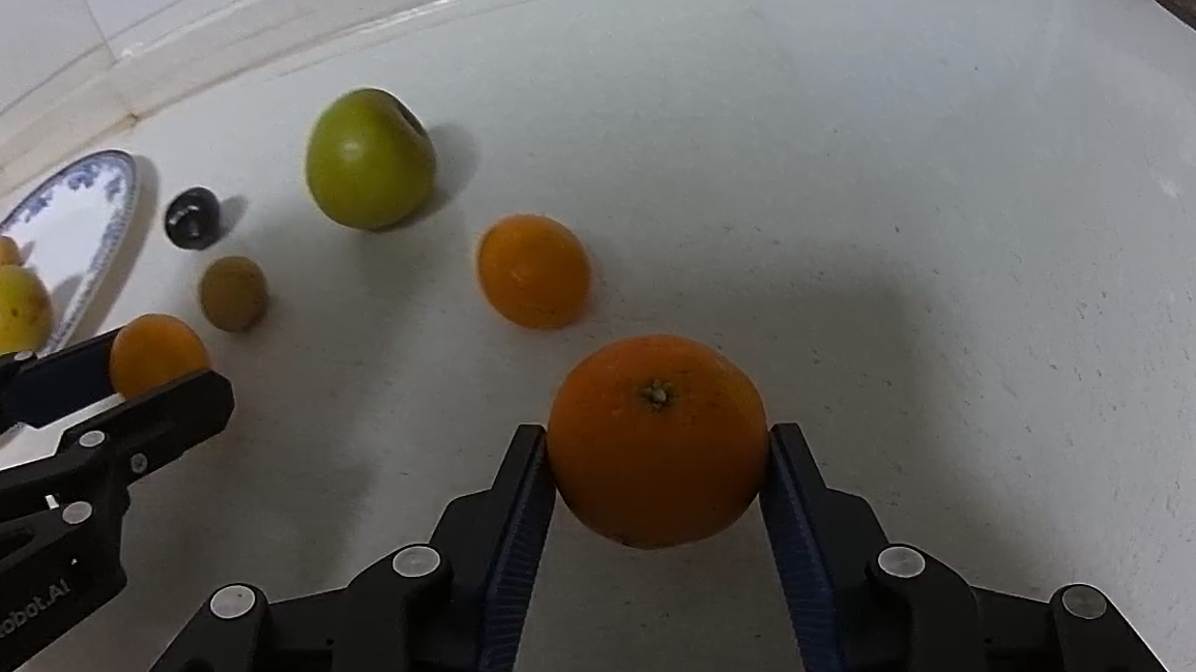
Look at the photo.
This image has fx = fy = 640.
If a laser pointer held at the small orange at 655,424 put its dot on the green fruit at 368,148, in which direction across the image was it shining, right or left?
[A] left
[B] right
Answer:
A
After a pan to centre the green fruit at 368,148 that goes twice as far as needed, on which side of centre does the green fruit at 368,148 end up, left or right?
[A] right
[B] left
Answer:
A
In image coordinates where y increases downward, which object has the smaller y value: the green fruit at 368,148 or the small orange at 655,424?
[A] the green fruit
[B] the small orange
Answer:
A
Compared with the green fruit at 368,148, does the small orange at 655,424 need the focus ring turned more toward minimum focus?
[A] no
[B] yes
Answer:
B
If you crop this photo a little at a time from the top edge, which of the small orange at 655,424 or the green fruit at 368,148 gets cut off first?
[A] the small orange
[B] the green fruit
Answer:
B
